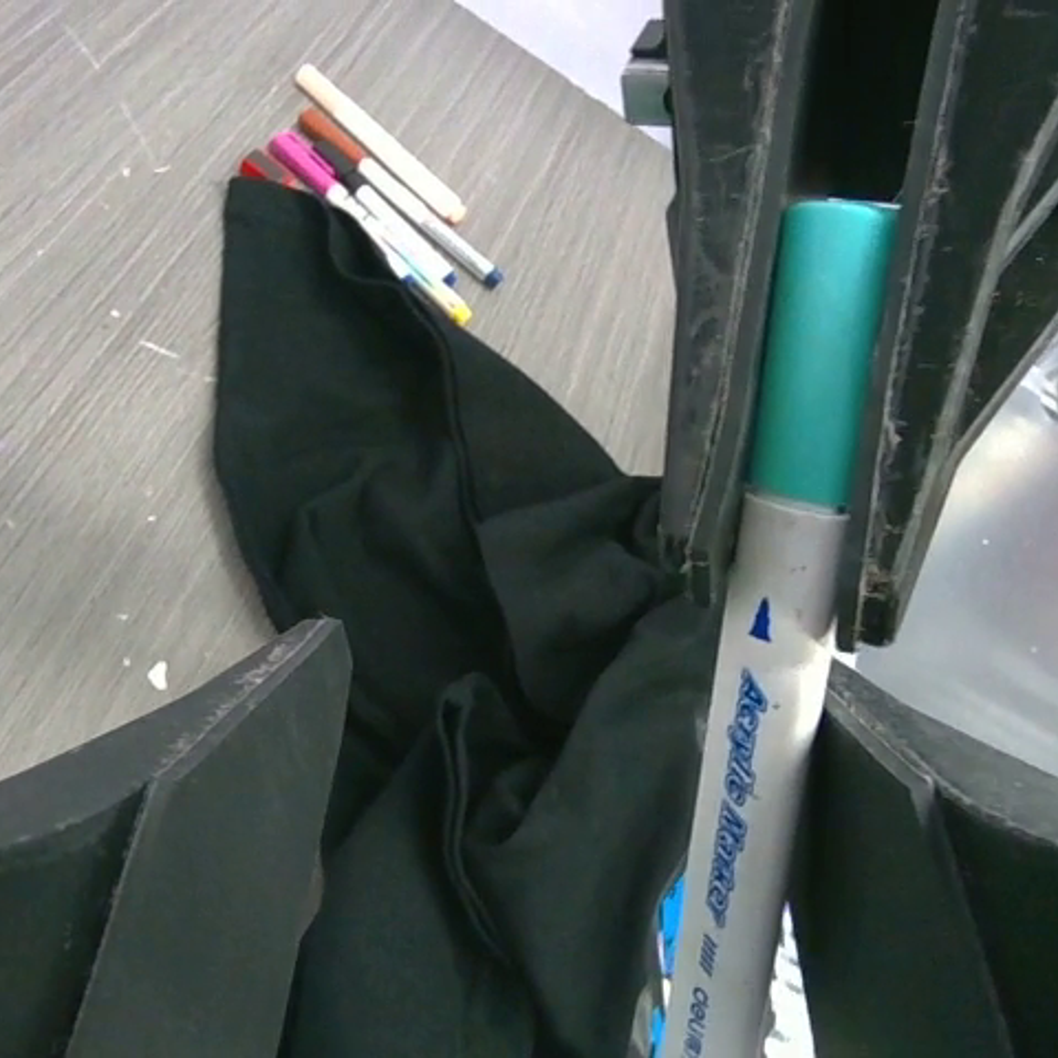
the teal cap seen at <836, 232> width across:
1.0 centimeters.
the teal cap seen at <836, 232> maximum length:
2.9 centimeters.
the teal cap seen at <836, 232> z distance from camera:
9.0 centimeters.
